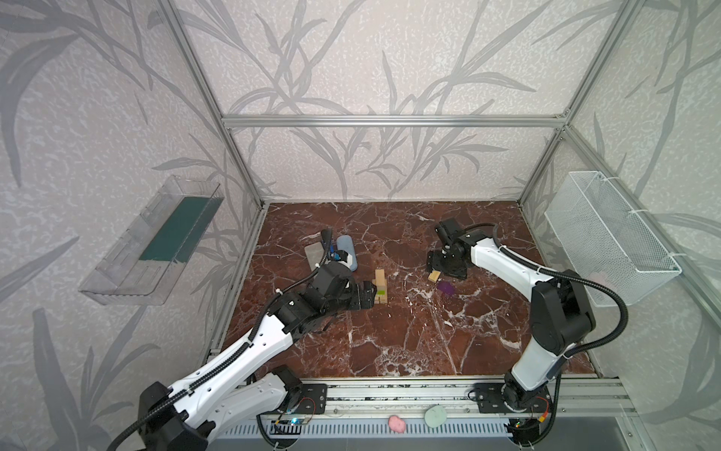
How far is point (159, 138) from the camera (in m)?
0.726
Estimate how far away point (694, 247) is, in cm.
60.3
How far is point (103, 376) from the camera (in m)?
0.577
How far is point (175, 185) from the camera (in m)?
0.781
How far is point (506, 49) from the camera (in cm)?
82.1
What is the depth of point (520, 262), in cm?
55.5
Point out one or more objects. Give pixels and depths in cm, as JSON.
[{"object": "purple block", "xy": [446, 287], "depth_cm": 95.5}, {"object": "green putty blob", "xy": [435, 416], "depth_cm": 70.7}, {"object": "pink putty blob", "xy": [396, 424], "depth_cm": 69.6}, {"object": "aluminium front rail", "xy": [371, 396], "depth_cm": 76.8}, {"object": "green sheet in bin", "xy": [183, 233], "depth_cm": 64.7}]
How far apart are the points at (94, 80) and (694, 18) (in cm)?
127.0
